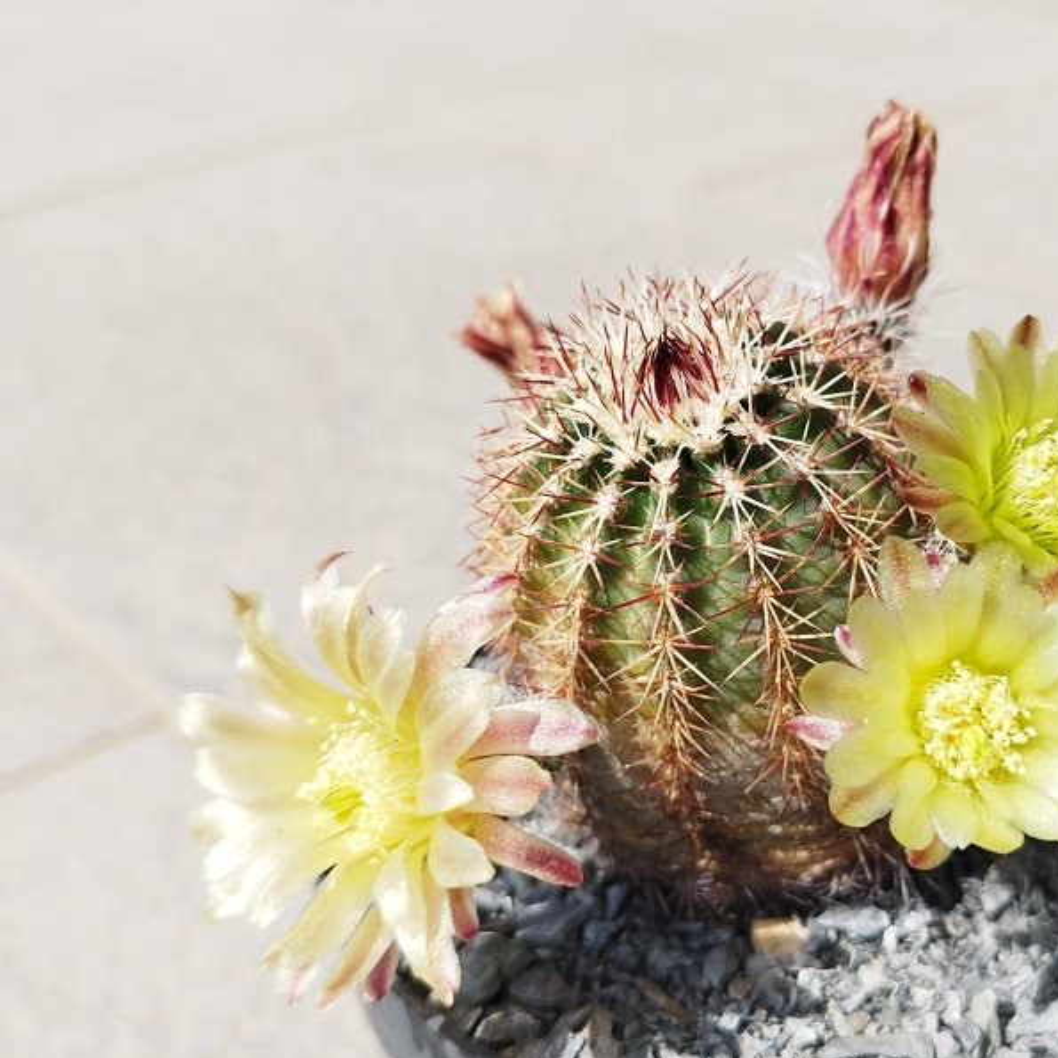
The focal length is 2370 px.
If the cactus crown and the reddish bud tip at (886,212) were placed side by side, the bigger would be the cactus crown.
